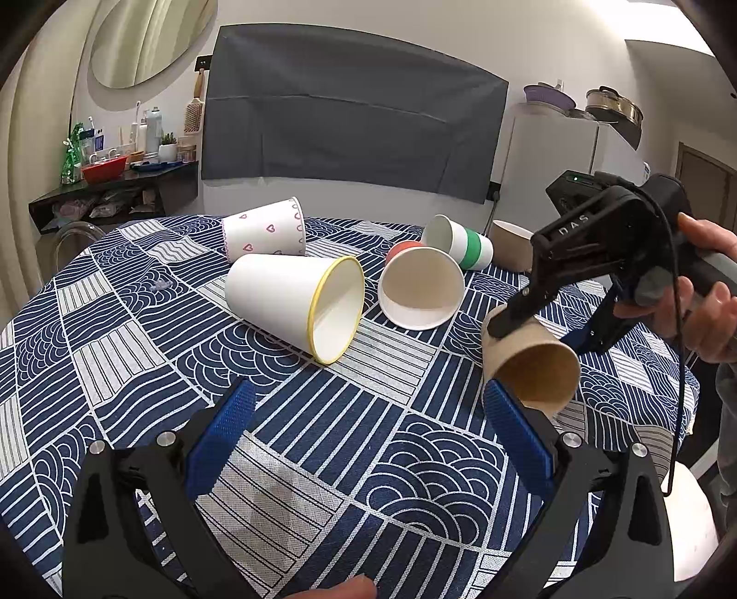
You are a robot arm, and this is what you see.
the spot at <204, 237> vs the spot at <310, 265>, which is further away The spot at <204, 237>.
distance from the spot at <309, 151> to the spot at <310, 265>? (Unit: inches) 35.0 in.
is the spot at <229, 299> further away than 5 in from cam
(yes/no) Yes.
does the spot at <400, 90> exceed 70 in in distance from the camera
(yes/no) No.
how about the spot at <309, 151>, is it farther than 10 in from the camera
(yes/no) Yes.
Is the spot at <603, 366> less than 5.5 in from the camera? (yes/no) No.
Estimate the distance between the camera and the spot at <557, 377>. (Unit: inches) 6.5 in.
